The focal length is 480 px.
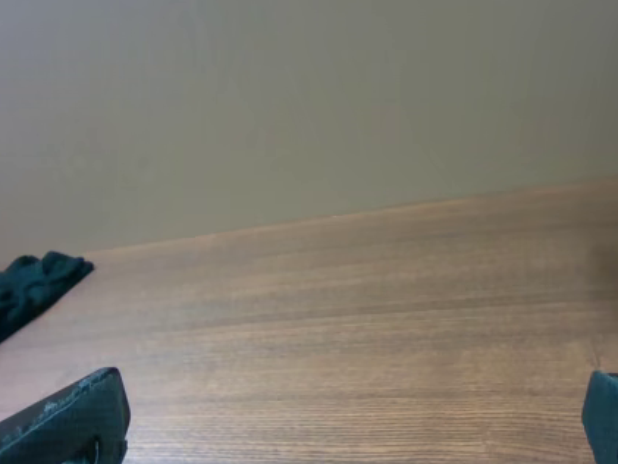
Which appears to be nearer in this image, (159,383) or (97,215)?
(159,383)

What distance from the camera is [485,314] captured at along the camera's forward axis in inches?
15.31

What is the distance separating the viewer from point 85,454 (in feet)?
0.285

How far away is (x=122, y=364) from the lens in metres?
0.488

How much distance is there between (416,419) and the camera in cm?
31.9

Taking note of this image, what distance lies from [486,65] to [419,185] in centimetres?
17.0

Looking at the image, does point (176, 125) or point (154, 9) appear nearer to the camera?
point (154, 9)

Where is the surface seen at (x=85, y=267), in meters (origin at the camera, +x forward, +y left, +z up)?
(0.731, 0.318, -0.051)

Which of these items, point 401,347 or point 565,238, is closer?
point 401,347

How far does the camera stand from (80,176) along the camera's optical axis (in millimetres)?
747

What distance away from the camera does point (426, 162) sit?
591mm

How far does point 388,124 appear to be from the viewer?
0.580 metres

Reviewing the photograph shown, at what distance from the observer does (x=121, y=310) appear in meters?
0.593

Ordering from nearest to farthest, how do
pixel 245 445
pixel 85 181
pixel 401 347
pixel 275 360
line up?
pixel 245 445
pixel 401 347
pixel 275 360
pixel 85 181

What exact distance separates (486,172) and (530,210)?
0.082 metres

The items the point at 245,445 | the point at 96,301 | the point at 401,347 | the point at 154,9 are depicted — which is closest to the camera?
the point at 245,445

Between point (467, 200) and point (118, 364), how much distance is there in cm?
43.2

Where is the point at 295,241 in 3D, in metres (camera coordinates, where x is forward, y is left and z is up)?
(0.625, 0.015, -0.012)

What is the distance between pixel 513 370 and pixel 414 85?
351 millimetres

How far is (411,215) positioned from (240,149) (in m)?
0.246

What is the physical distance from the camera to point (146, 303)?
59.4 centimetres

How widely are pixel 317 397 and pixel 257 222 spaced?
1.227 ft

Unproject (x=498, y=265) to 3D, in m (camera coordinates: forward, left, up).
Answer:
(0.445, -0.184, -0.032)
